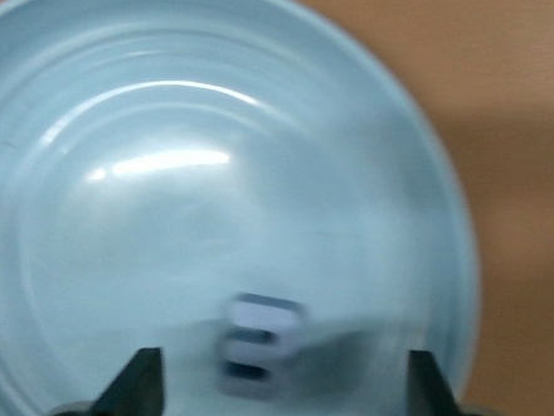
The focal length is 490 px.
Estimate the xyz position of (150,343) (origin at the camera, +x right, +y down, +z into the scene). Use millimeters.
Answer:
(-46, 50, 184)

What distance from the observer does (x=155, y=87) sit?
0.169 meters

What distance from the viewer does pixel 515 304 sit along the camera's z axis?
0.167m

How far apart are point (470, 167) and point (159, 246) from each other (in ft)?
0.369

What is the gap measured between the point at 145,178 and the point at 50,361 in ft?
0.261

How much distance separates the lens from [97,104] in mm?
172

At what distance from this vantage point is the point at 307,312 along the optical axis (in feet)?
0.570

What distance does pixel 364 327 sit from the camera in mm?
170

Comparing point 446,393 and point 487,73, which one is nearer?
point 446,393

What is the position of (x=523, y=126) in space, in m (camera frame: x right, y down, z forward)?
(0.083, -0.027, 0.158)

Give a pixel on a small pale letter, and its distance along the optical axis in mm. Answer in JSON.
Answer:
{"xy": [254, 346], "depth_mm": 171}

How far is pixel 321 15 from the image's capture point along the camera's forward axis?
162 mm

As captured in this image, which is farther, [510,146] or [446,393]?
[510,146]

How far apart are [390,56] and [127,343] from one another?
140 mm

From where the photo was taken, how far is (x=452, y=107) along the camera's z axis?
0.526ft

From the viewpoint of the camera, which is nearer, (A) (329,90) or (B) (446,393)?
(B) (446,393)

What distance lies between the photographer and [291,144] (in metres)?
0.166

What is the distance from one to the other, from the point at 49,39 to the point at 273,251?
0.331 ft
